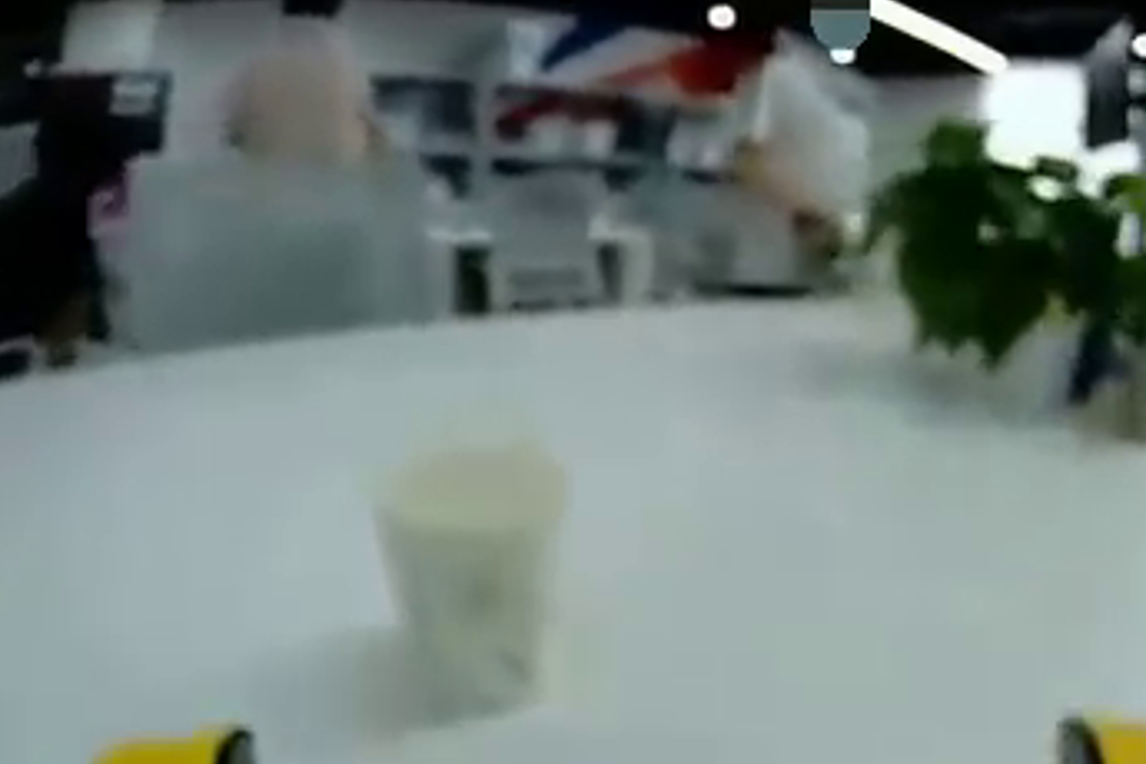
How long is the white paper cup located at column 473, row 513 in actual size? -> The overall length of the white paper cup located at column 473, row 513 works out to 3.9 in.
